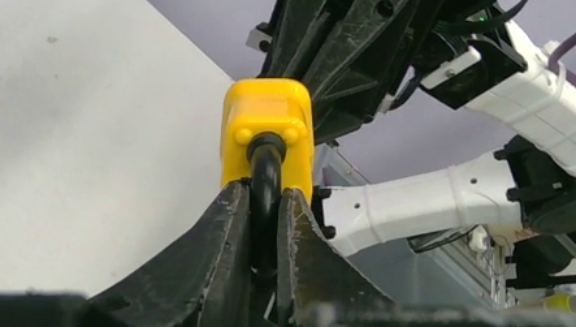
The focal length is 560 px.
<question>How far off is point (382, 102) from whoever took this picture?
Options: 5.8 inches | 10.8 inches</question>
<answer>10.8 inches</answer>
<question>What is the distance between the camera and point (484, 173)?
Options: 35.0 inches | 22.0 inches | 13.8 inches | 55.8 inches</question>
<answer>22.0 inches</answer>
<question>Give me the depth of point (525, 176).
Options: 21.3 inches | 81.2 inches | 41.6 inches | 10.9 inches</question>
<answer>21.3 inches</answer>
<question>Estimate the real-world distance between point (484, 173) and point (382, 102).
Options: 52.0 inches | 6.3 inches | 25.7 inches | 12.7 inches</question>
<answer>12.7 inches</answer>
